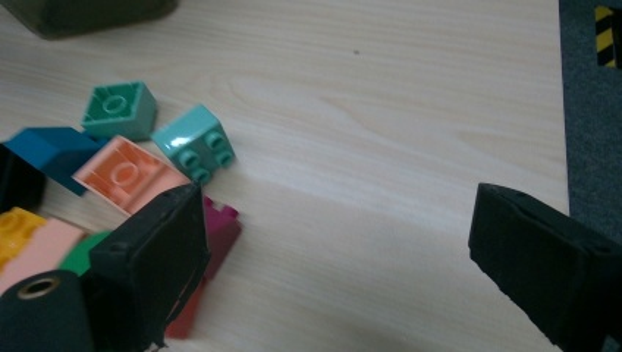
Query: Direction in the image for moving the magenta brick @ (222, 229) to the mint brick @ (195, 143)? Answer up or down.
Result: Up
Query: Is the width of the mint brick @ (195, 143) under 20 mm?
Result: No
